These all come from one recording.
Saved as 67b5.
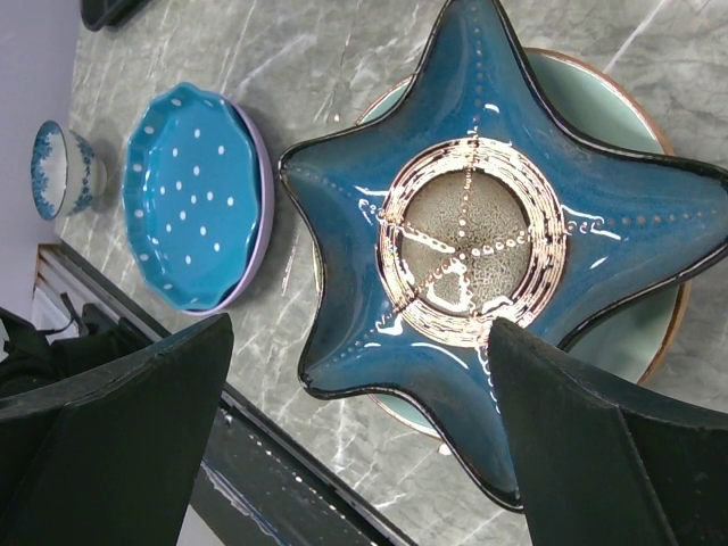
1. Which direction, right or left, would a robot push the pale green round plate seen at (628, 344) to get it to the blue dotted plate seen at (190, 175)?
Left.
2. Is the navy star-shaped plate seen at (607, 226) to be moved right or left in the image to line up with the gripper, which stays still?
Left.
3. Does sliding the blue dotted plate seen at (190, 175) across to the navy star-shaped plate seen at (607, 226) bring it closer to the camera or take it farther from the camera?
Closer.
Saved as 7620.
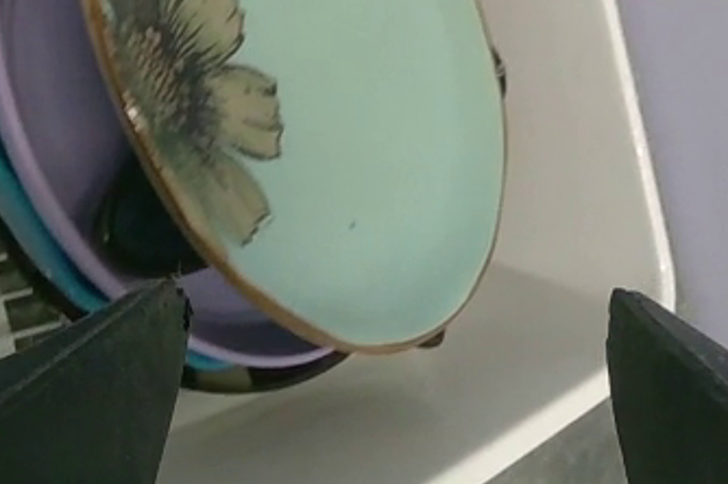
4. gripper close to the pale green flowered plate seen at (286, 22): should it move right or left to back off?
Right.
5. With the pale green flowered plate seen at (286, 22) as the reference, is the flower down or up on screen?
Down.
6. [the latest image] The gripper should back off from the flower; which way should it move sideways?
Right.
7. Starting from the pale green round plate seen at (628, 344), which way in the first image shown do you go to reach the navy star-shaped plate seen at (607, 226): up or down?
Up.
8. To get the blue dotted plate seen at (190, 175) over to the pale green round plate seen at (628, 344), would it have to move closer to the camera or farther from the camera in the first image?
Closer.
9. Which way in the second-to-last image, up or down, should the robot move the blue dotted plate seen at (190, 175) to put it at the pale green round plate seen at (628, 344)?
Down.
